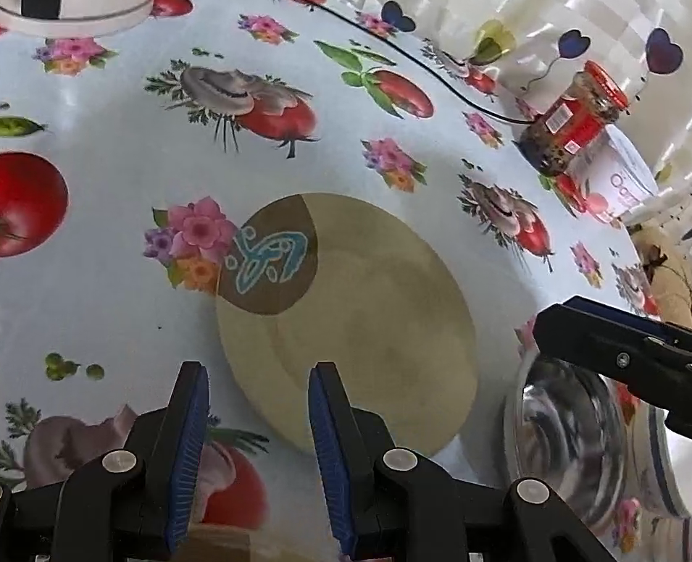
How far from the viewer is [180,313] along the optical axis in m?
0.190

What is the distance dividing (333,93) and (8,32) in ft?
0.856

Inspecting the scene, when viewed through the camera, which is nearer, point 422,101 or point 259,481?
point 259,481

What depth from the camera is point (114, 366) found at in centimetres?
16.4

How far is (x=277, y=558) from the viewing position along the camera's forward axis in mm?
142

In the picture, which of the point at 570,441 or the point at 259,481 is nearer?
the point at 259,481

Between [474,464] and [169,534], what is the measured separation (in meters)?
0.203

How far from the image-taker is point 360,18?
1.484 feet

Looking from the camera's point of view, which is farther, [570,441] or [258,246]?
[570,441]

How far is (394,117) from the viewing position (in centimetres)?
36.3

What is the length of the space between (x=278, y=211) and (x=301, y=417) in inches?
4.07

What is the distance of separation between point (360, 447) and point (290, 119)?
256mm

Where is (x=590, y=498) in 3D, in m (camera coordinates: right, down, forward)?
(0.165, 0.137, 0.231)

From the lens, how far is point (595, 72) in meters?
0.368

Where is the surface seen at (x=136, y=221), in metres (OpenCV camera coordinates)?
(-0.102, -0.029, 0.200)

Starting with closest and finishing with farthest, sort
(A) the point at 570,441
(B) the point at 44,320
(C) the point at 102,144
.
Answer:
(B) the point at 44,320 < (C) the point at 102,144 < (A) the point at 570,441

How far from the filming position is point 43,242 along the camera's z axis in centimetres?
17.0

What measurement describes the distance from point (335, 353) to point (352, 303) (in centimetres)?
3.1

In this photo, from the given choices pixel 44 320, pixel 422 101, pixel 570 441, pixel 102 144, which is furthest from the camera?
pixel 422 101

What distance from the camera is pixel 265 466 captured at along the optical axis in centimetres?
17.7

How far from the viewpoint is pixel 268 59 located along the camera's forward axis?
1.070ft

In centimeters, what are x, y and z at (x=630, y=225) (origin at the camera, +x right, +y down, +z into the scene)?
(53.6, -9.2, 70.0)

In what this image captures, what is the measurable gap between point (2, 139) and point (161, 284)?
0.418 ft
